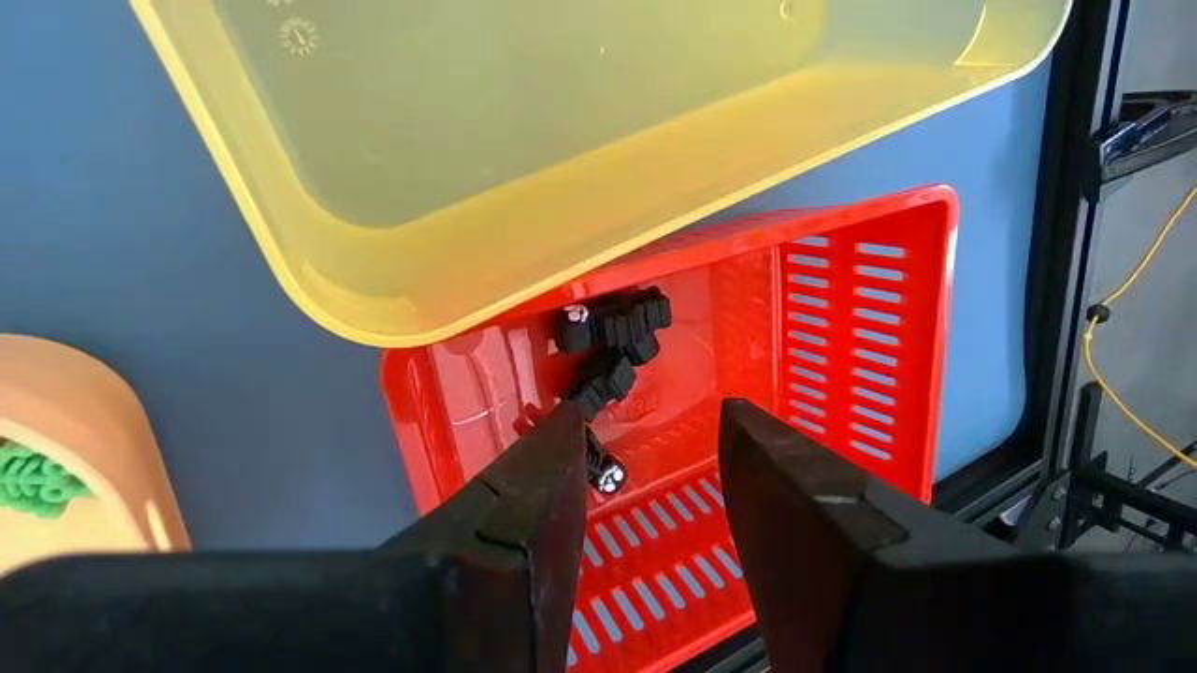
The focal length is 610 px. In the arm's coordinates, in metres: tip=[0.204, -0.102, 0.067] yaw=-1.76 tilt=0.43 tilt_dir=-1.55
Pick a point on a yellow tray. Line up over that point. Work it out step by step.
Yellow tray: pixel (462, 143)
Spot straight below the gripper: (523, 332)
Offset right in the image ≈ -0.015 m
Offset up in the image ≈ 0.053 m
Image right, in the arm's axes = (cos(yaw), sin(yaw)) = (cos(-1.76), sin(-1.76)) = (-0.188, -0.982)
Image up, in the arm's axes = (-sin(yaw), cos(yaw)) = (0.982, -0.188)
Move = offset right * image right + offset up * image up = -0.015 * (-0.188, -0.982) + 0.053 * (0.982, -0.188) = (0.055, 0.005) m
Goal = tip + move = (0.204, -0.102) + (0.055, 0.005) = (0.259, -0.097) m
Length of the move = sqrt(0.055^2 + 0.005^2) = 0.055 m
Lined up already (within 0.02 m)? 0.055 >= 0.02, so no
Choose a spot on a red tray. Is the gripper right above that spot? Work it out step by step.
Red tray: pixel (805, 290)
Spot straight below the gripper: (523, 332)
Offset right in the image ≈ 0.098 m
Offset up in the image ≈ 0.006 m
Image right, in the arm's axes = (cos(yaw), sin(yaw)) = (cos(-1.76), sin(-1.76)) = (-0.188, -0.982)
Image up, in the arm's axes = (-sin(yaw), cos(yaw)) = (0.982, -0.188)
Move = offset right * image right + offset up * image up = 0.098 * (-0.188, -0.982) + 0.006 * (0.982, -0.188) = (-0.013, -0.097) m
Goal = tip + move = (0.204, -0.102) + (-0.013, -0.097) = (0.191, -0.199) m
Length of the move = sqrt((-0.013)^2 + (-0.097)^2) = 0.098 m
Lined up (within 0.02 m)? 0.098 >= 0.02, so no
